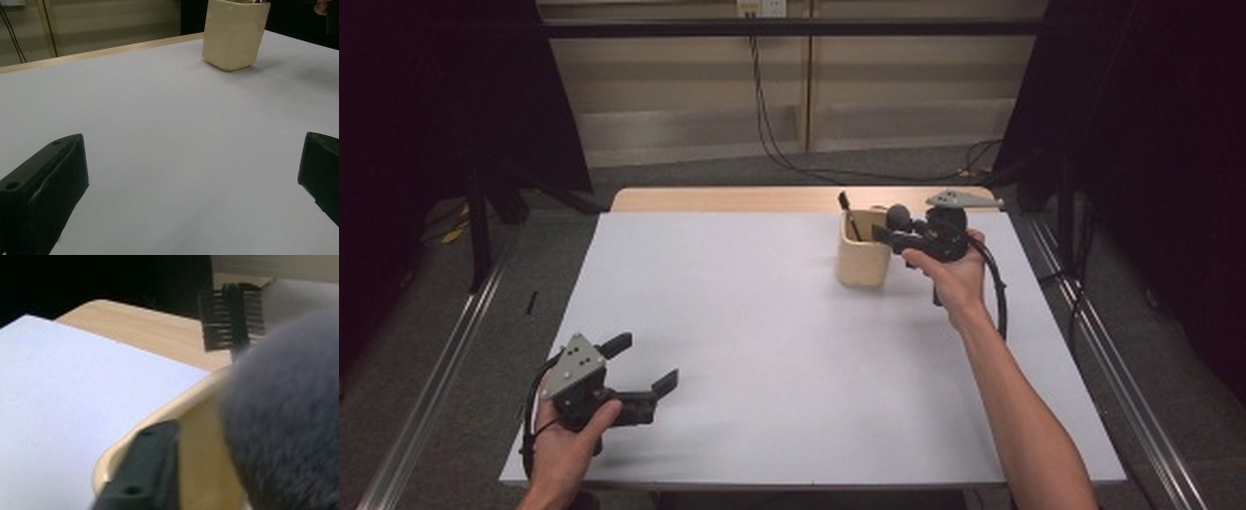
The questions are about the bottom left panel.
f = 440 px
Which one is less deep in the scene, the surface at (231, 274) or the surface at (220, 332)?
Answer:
the surface at (220, 332)
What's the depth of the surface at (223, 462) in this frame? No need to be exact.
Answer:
18 cm
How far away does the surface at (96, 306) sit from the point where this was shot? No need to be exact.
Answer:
63 cm
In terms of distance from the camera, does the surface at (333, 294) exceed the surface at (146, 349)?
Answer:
yes
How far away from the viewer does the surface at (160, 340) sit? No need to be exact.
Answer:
50 cm
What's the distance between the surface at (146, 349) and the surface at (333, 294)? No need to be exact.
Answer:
136 cm
